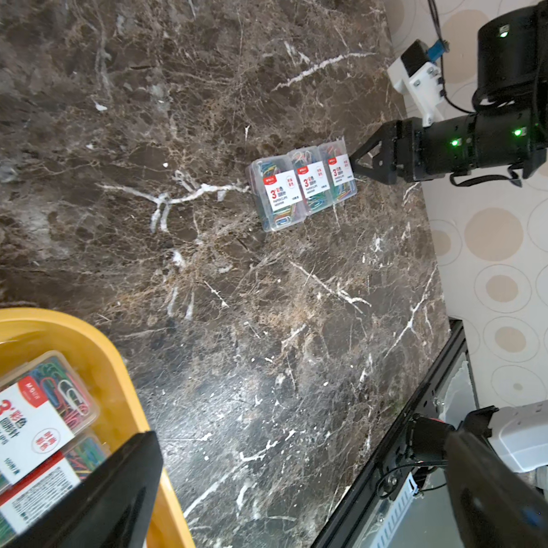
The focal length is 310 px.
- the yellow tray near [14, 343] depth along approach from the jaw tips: 0.09 metres
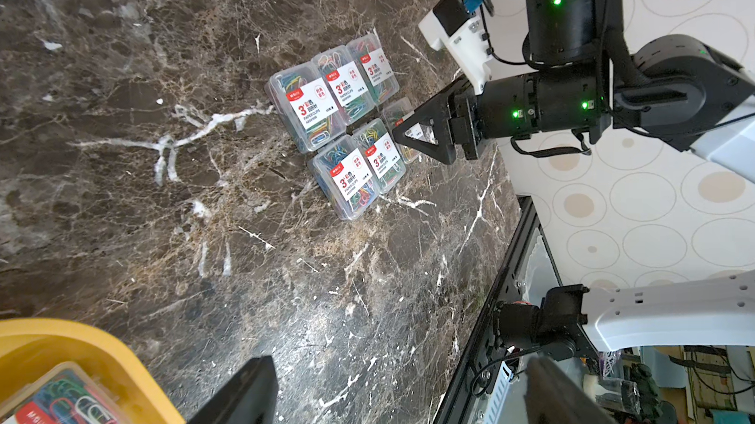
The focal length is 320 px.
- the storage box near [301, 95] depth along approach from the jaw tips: 0.23 metres
